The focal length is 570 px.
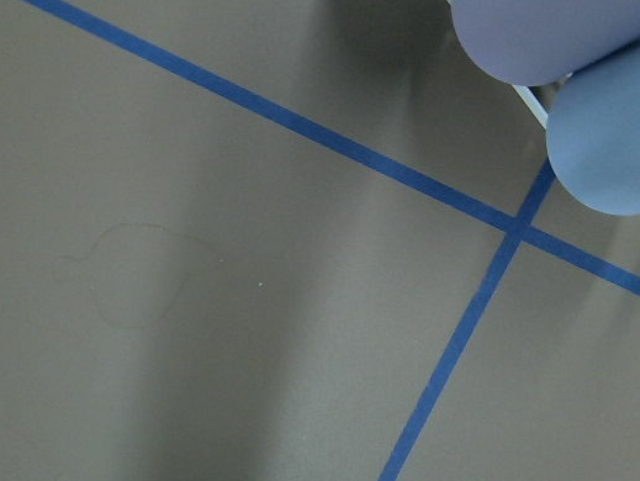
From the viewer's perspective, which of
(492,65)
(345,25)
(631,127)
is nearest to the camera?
(631,127)

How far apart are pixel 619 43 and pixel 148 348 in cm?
29.8

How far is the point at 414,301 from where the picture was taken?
34.2cm

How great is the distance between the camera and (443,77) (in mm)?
332

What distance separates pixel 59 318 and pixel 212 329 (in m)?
0.098

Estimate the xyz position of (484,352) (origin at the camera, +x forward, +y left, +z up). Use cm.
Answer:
(34.1, -9.9, -6.8)

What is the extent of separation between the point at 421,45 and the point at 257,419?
0.247 meters

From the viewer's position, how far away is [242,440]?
0.356 meters

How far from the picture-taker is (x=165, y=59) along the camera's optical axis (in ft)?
1.128

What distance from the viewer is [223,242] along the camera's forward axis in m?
0.348

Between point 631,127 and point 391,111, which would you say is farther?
point 391,111

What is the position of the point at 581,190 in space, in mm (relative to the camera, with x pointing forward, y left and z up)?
(259, -119, 23)

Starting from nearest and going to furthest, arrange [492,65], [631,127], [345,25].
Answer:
1. [631,127]
2. [492,65]
3. [345,25]

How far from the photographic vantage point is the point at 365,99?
1.104 ft

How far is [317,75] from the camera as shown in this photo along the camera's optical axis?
33.8cm

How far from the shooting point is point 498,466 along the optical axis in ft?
1.131

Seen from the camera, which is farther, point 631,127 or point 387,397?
point 387,397

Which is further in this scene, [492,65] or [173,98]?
[173,98]

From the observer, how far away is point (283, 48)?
33.8cm

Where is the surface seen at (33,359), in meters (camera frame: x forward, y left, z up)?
(0.362, 0.182, -0.076)

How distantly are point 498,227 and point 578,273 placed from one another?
5.4 centimetres

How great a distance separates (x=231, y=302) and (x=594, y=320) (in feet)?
0.719

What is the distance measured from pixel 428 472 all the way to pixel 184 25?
0.309 meters
